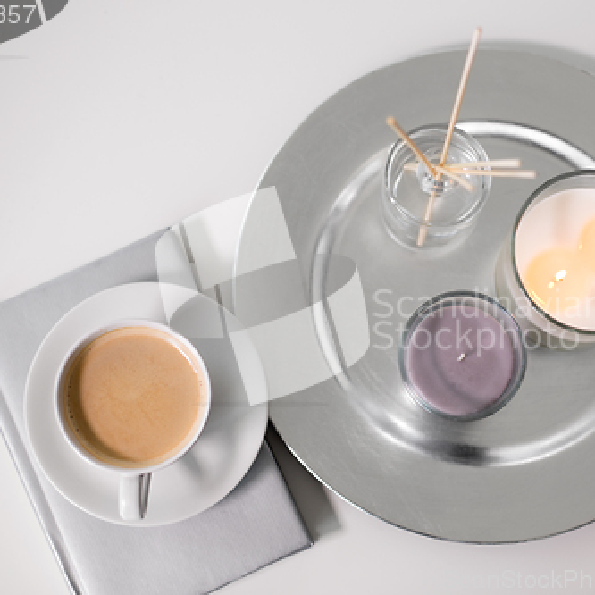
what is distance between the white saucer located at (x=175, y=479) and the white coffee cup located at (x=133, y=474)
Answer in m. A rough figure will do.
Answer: 0.05
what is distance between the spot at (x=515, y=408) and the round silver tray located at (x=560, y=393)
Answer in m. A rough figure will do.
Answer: 0.03
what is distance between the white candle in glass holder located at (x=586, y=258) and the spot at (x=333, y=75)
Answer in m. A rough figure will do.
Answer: 0.22
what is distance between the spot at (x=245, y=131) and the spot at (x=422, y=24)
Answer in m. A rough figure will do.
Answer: 0.15
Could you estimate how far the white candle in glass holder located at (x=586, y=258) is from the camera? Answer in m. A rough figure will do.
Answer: 0.56
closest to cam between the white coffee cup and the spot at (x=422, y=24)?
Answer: white coffee cup
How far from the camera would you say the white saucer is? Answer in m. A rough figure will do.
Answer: 0.57
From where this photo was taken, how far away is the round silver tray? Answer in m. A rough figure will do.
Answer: 0.58
